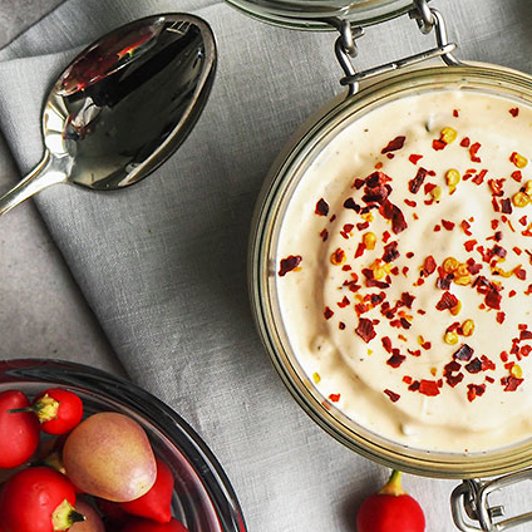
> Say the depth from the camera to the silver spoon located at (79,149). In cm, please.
30.1 centimeters.
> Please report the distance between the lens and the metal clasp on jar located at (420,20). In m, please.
0.277 meters.
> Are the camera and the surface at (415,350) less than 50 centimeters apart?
Yes.
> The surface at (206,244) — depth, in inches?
12.0 inches.
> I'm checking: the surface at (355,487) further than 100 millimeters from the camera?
Yes.
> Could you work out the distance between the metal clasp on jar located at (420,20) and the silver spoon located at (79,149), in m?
0.088 meters.
